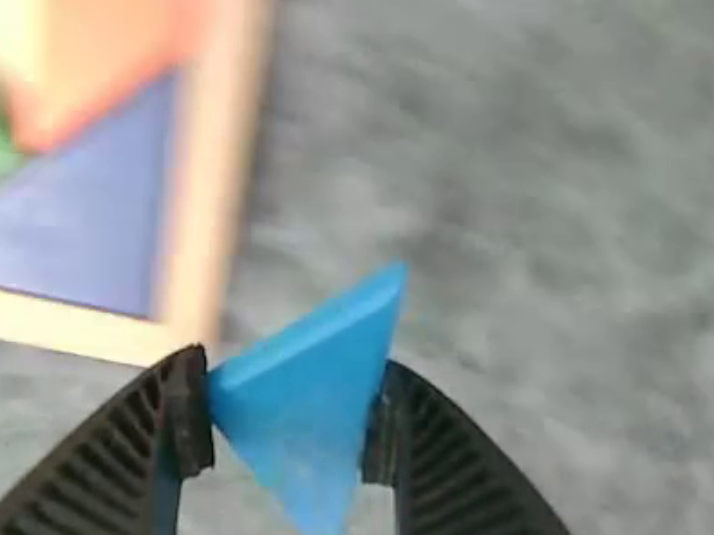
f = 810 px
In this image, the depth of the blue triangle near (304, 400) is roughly 12 cm.
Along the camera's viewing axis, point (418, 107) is 15 cm out.
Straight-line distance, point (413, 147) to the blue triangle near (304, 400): 5 cm.
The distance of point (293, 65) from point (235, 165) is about 2 cm.
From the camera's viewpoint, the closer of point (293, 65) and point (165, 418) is point (165, 418).
